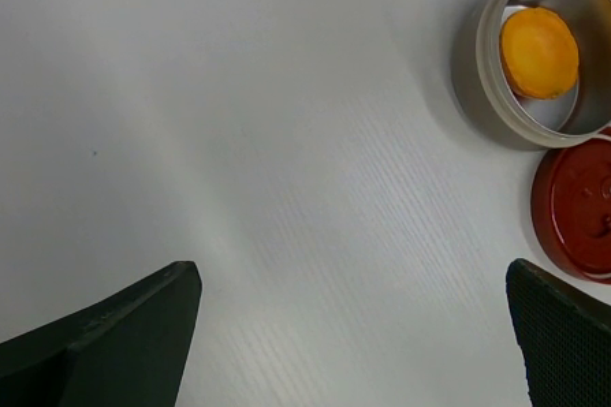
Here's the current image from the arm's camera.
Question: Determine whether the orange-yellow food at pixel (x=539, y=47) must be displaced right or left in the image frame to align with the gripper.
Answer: left

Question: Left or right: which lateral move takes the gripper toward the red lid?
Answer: right

